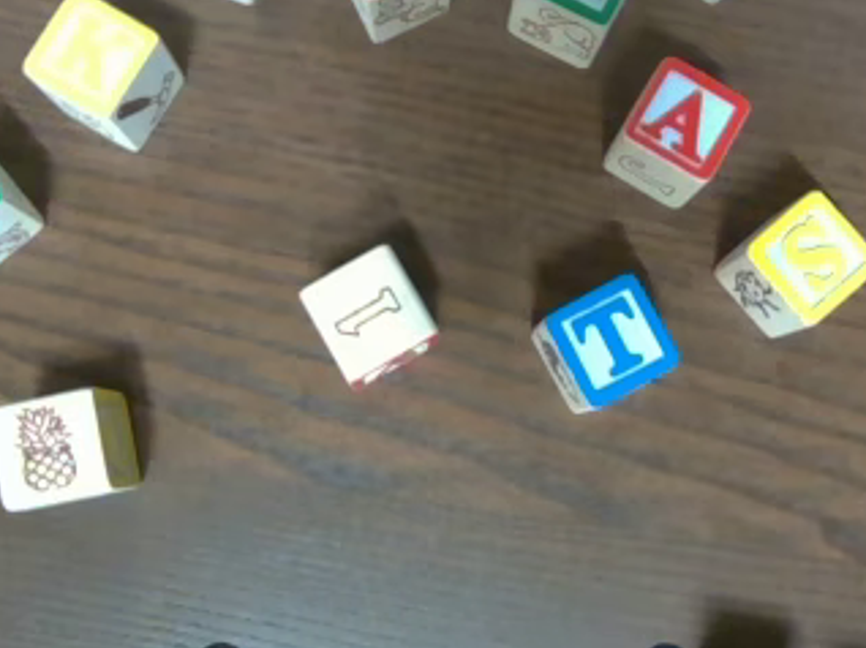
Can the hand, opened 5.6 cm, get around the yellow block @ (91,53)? Yes.
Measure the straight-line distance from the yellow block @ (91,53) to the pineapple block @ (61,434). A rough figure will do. Approximately 11 cm.
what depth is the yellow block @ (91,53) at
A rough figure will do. Roughly 26 cm.
